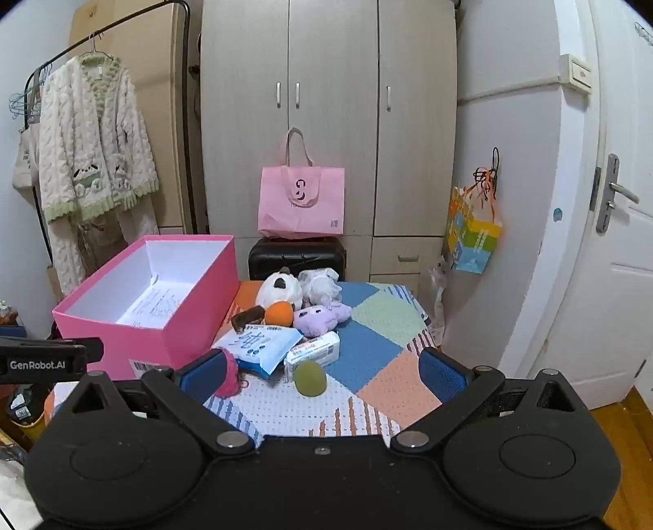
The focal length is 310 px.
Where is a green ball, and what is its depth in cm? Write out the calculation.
Position in the image: (309, 374)
Edges: (294, 378), (326, 378)
Size in the image = 326 - 294 = 32 px
Physical size ≈ 3.9 cm
Distance from the camera = focal length · physical size / size in the image = 310 · 3.9 / 32 = 37.8 cm
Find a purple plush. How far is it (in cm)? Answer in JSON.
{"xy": [314, 321], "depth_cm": 42.4}
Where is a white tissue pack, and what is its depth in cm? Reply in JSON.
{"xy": [323, 350], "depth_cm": 38.2}
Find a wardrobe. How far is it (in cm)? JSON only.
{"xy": [361, 74], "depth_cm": 97.7}
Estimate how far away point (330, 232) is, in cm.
110.6
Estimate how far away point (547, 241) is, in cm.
63.6
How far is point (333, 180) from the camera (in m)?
1.090
